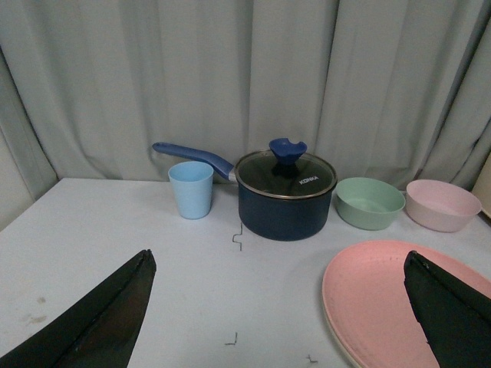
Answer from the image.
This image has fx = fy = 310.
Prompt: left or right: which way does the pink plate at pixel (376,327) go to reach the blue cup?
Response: Left

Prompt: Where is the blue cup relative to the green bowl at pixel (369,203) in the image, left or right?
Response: Left

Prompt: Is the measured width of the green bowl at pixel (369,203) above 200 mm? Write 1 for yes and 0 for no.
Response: 0

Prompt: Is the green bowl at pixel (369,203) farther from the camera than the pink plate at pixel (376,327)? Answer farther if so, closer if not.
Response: Farther

